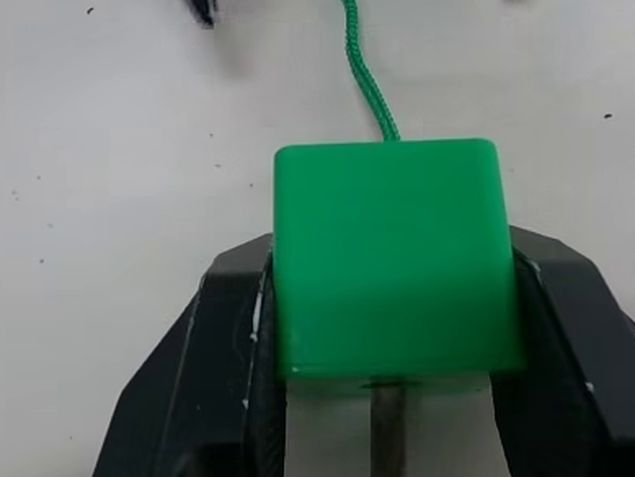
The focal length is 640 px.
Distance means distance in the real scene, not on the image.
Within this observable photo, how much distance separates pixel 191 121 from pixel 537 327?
0.071 metres

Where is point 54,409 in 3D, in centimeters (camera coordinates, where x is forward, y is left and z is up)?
(10.0, 4.1, -2.6)

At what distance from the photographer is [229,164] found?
11.0cm

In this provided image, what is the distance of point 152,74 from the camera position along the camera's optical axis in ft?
0.385

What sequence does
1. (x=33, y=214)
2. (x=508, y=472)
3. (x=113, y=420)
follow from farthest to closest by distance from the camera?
(x=33, y=214)
(x=508, y=472)
(x=113, y=420)

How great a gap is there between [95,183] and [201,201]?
20 mm

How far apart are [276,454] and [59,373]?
44mm

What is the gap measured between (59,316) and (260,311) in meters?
0.048

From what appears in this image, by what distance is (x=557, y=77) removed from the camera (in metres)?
0.112

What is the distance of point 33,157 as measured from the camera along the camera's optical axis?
0.114 meters

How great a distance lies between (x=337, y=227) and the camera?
78mm

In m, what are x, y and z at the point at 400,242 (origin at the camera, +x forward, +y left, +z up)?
(0.077, -0.010, 0.000)

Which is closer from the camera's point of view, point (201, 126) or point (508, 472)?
point (508, 472)

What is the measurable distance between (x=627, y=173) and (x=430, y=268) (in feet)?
0.166

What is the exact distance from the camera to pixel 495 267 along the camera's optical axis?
2.96 inches

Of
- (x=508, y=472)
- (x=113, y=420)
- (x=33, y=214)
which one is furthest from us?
(x=33, y=214)

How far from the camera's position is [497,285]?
0.074 metres

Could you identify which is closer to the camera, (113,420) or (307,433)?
(113,420)

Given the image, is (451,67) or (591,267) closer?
(591,267)

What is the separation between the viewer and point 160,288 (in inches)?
4.11

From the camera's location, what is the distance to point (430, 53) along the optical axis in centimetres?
11.5

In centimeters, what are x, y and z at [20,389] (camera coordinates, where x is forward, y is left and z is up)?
(10.1, 4.7, -2.4)
